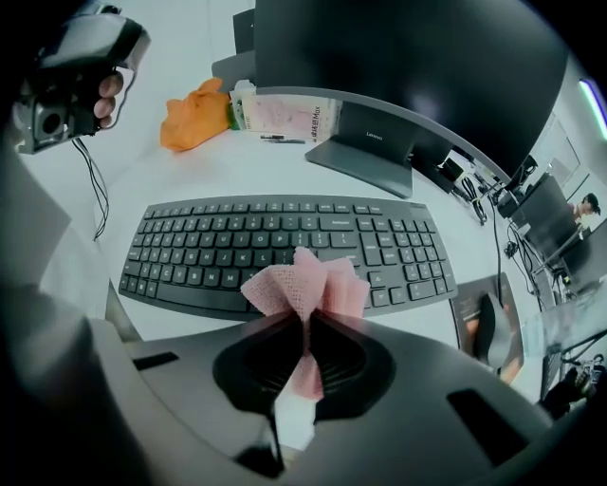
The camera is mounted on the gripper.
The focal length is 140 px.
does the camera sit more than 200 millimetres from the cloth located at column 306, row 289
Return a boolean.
False
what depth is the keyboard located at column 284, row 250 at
132 millimetres.
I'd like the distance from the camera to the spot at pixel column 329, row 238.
141 millimetres.
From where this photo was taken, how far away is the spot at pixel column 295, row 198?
162 millimetres.
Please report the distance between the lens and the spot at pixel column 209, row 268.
122 millimetres.
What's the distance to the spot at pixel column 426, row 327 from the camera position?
108 millimetres.
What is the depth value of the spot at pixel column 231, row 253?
128 millimetres.
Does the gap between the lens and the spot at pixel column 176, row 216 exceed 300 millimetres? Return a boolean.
False
